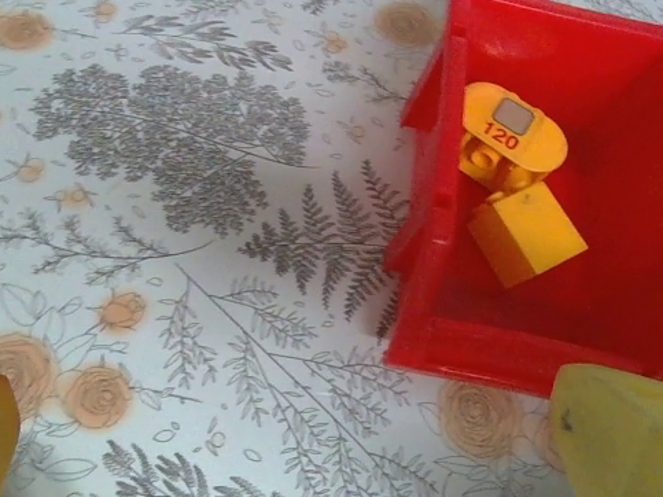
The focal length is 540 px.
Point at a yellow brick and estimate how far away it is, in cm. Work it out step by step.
Pixel: (525, 234)
Opposite edges: (484, 253), (563, 212)
Size in the image = √((563 − 484)² + (253 − 212)²) = 89 px
Real size ≈ 4.2 cm
Depth = focal length × real size ÷ size in the image = 540 × 4.2 ÷ 89 = 25.5 cm
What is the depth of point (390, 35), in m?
0.347
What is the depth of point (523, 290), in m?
0.275
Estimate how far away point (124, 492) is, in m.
0.224
